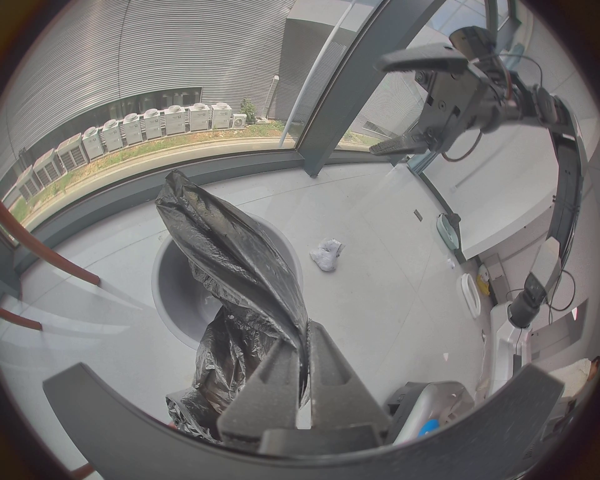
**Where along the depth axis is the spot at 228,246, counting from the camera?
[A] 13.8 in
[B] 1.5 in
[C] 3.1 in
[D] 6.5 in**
[C] 3.1 in

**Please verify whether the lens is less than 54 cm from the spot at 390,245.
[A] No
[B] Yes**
[A] No

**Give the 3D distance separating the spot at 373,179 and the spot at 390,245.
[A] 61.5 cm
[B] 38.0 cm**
[A] 61.5 cm

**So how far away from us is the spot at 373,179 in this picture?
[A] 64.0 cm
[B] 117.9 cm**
[B] 117.9 cm

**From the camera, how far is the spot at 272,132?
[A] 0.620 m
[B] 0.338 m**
[A] 0.620 m

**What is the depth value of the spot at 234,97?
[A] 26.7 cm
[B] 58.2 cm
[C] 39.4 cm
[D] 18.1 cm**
[C] 39.4 cm

